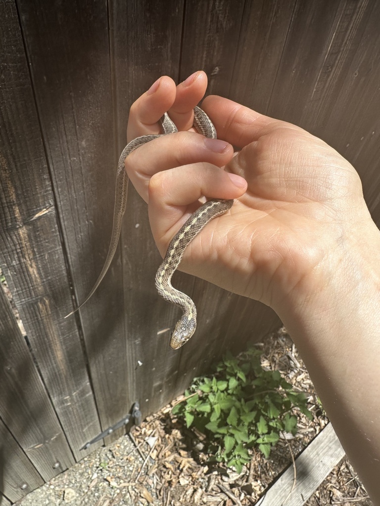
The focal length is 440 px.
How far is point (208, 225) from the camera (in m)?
0.585
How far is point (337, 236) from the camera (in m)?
0.577
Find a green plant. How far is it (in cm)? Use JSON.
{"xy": [241, 408], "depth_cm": 94.7}
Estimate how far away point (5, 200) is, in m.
0.503
